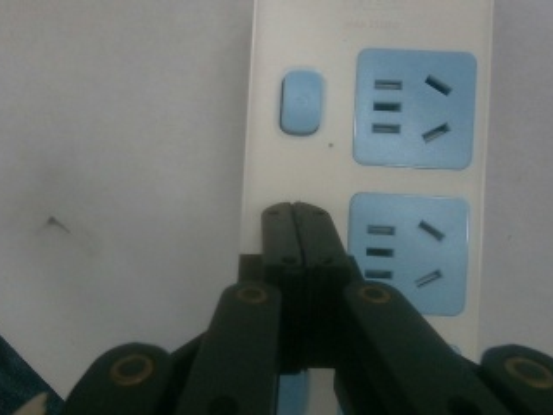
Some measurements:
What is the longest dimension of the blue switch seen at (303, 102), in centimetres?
1.9
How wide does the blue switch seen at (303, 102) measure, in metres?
0.012
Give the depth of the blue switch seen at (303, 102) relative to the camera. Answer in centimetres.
10.8
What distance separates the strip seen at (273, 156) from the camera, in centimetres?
11.0
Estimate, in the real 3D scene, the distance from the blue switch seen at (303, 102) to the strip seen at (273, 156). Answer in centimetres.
1.8
